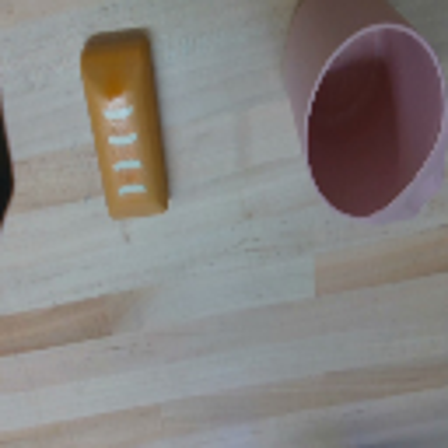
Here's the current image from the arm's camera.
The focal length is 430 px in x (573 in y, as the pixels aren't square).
Is the orange block at <127, 124> thinner than 2 cm in width? Yes or no?
no
Direction check: does moving the orange block at <127, 124> to the pink mug mean going left or right in the image?
right
